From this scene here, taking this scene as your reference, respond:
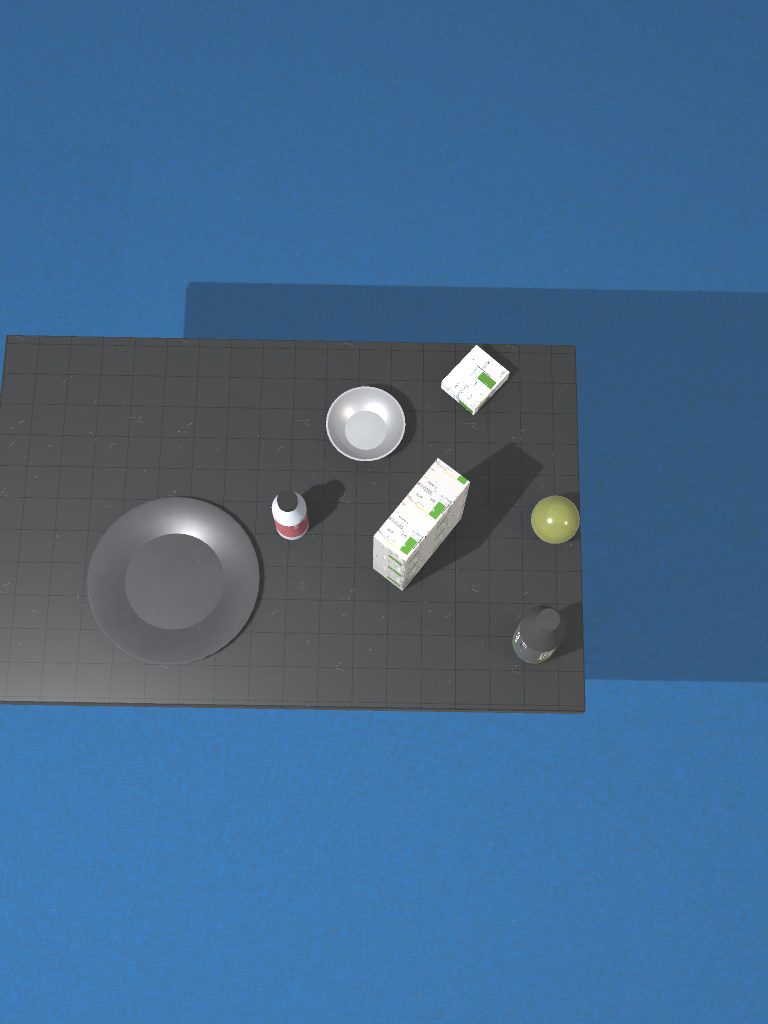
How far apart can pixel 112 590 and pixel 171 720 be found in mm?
951

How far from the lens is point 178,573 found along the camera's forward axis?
6.607 ft

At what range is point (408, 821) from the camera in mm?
2832

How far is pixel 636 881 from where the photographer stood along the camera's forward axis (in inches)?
110.34

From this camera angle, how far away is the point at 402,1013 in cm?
272.5

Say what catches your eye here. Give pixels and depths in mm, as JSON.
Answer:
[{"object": "box", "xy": [419, 524], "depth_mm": 1847}]

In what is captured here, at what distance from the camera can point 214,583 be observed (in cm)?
201.0

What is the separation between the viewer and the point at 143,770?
285.7 centimetres

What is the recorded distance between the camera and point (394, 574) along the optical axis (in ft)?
6.412

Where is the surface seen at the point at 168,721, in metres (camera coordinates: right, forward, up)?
(-0.472, 2.886, -0.459)

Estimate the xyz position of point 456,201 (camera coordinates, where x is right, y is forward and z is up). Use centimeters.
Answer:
(17.9, 324.8, 76.5)

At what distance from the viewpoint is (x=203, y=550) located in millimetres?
2024

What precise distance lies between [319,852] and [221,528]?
1059 millimetres

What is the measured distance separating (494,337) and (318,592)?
4.294 feet

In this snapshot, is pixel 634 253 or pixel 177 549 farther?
pixel 634 253

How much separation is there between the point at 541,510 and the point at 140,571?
2.023 ft

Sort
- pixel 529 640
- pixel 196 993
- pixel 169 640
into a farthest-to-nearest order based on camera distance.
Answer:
pixel 196 993, pixel 169 640, pixel 529 640

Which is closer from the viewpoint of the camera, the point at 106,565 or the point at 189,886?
the point at 106,565
